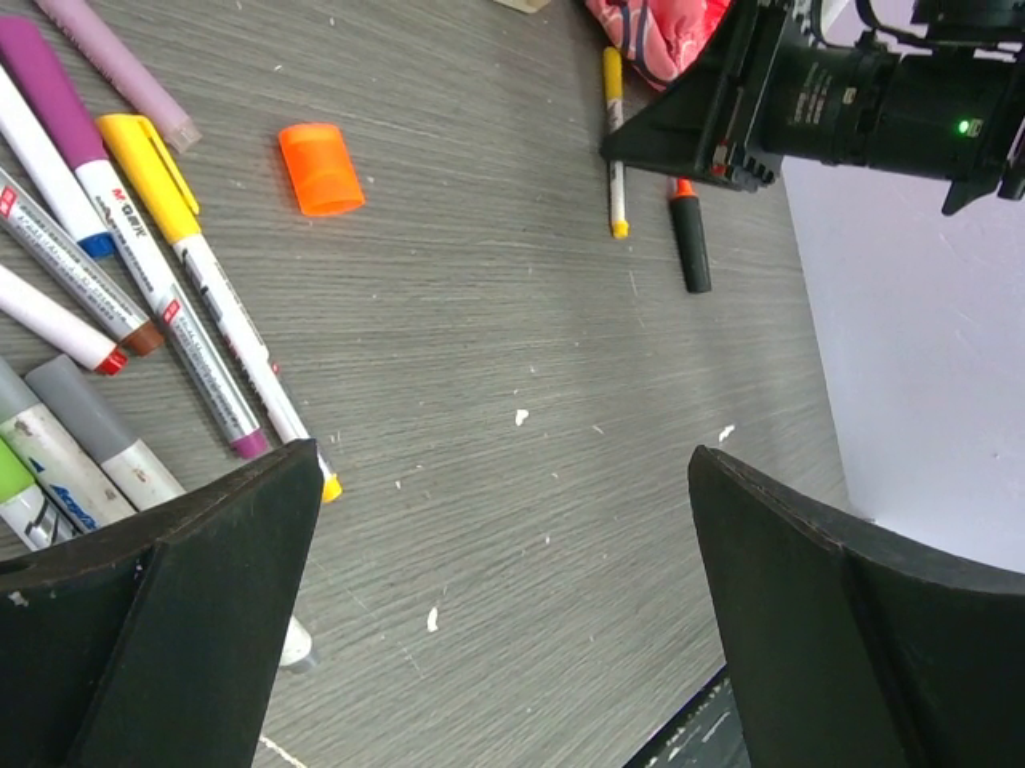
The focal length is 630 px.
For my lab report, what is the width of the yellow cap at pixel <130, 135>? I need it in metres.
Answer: 0.014 m
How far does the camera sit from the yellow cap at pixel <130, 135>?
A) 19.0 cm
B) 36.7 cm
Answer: A
